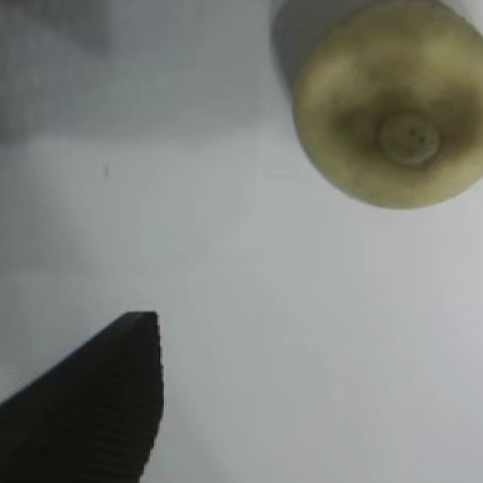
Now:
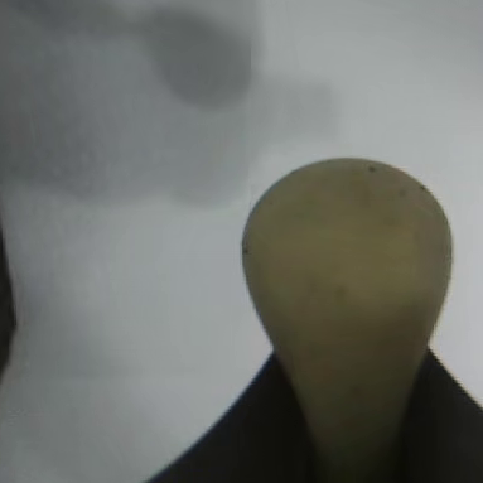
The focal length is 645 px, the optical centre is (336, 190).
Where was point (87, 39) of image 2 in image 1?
out of view
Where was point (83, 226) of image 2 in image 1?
out of view
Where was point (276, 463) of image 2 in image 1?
on the gripper
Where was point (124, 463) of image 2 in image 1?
out of view
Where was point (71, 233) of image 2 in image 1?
out of view
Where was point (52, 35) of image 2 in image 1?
out of view
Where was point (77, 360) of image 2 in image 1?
out of view
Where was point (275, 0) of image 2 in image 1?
out of view
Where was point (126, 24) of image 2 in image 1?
out of view
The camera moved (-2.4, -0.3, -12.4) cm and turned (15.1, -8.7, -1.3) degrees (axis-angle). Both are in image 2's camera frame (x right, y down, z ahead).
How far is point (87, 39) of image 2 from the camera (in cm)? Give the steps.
Match in image 1: out of view, so can't triangulate
Depth ~ 33.5 cm
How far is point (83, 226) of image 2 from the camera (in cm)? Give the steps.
Match in image 1: out of view, so can't triangulate
Depth ~ 34.4 cm
